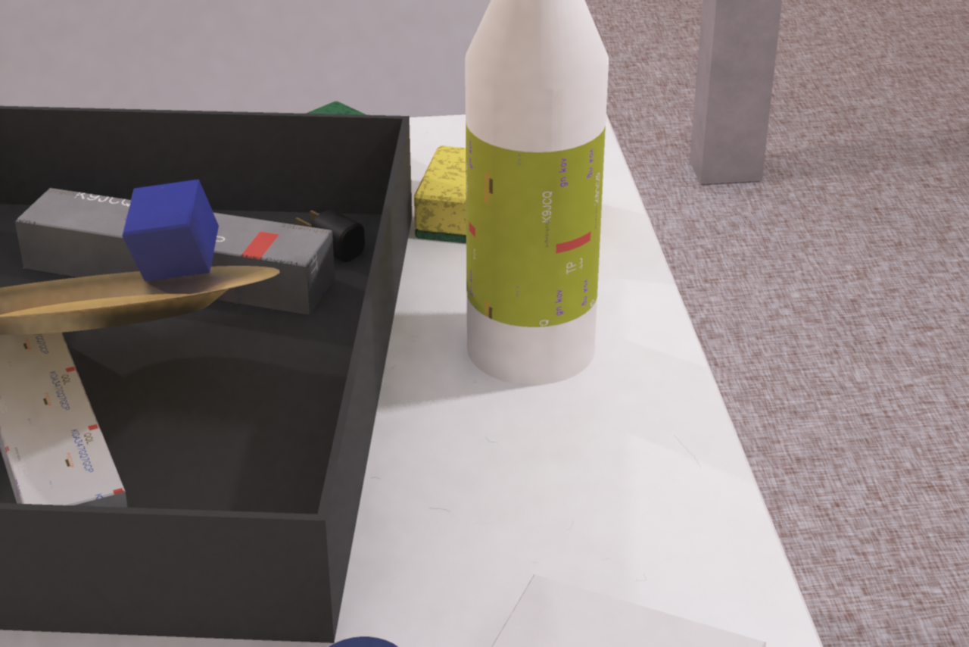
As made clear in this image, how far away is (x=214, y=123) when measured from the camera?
3.406 feet

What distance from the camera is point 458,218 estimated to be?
1033 mm

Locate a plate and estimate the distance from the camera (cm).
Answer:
(115, 295), 90.6 cm

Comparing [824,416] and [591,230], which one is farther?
[824,416]

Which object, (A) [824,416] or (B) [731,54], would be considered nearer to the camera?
(A) [824,416]

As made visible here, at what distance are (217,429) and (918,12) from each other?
2597 mm

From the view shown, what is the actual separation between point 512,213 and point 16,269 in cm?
35.3

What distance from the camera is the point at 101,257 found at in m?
0.987

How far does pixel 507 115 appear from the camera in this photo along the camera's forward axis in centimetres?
82.1

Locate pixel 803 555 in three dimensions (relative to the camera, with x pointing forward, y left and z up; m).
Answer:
(1.834, -0.369, -0.268)

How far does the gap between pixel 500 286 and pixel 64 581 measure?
0.288 meters

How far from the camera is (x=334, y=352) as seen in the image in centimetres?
93.4

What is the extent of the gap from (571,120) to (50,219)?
0.361m

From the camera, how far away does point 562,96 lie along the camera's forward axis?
0.813 meters

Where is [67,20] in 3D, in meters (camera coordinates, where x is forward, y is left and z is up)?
(1.385, 0.364, 0.265)

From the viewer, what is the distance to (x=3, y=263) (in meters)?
1.017

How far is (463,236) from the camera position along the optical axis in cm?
104.0

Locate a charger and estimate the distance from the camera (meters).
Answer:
[342, 233], 1.003 meters

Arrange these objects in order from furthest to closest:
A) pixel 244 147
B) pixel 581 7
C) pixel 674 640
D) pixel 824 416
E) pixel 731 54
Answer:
pixel 731 54 > pixel 824 416 > pixel 244 147 > pixel 581 7 > pixel 674 640
